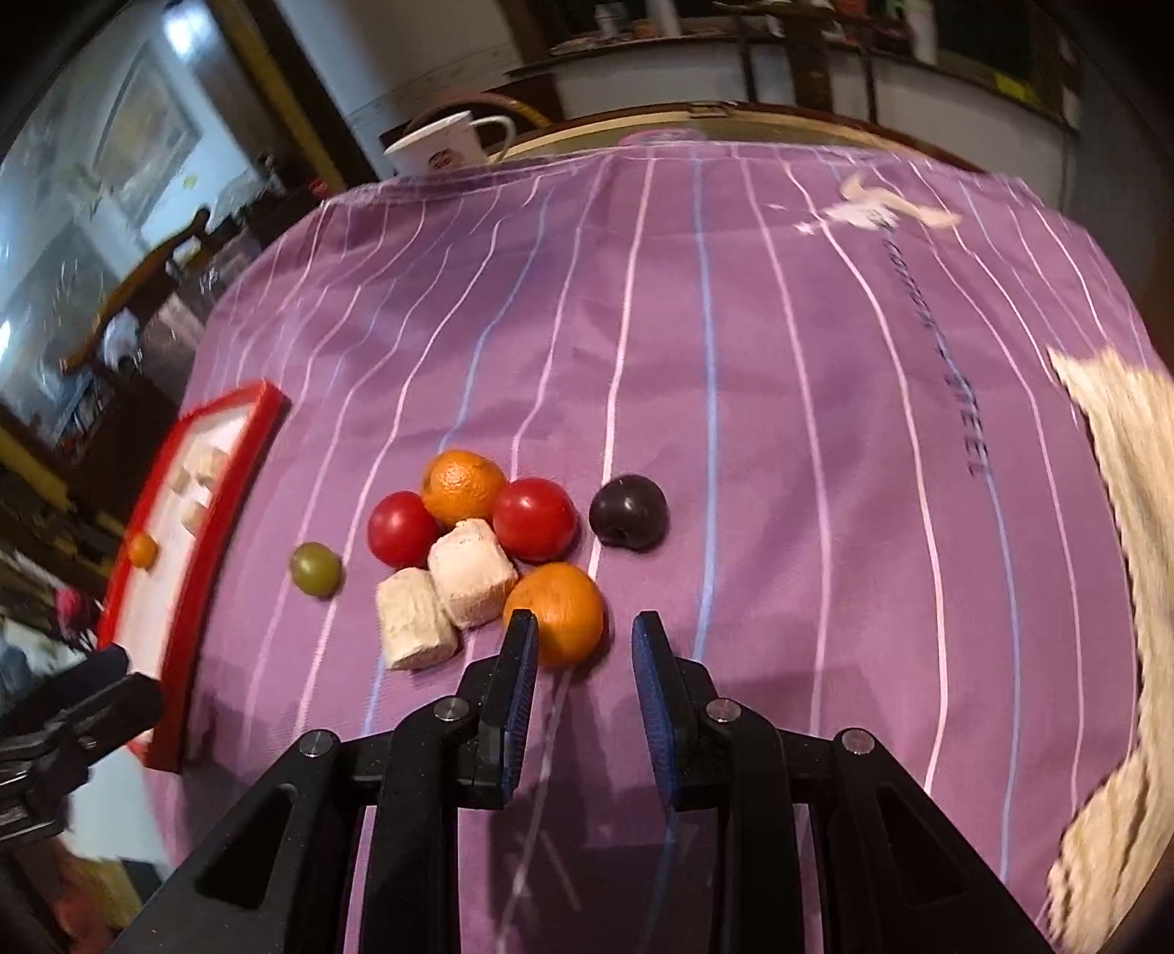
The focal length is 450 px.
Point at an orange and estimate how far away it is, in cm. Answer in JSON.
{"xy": [560, 594], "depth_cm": 13.5}
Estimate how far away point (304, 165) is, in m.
0.994
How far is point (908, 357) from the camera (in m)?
0.160
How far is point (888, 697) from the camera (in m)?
0.113
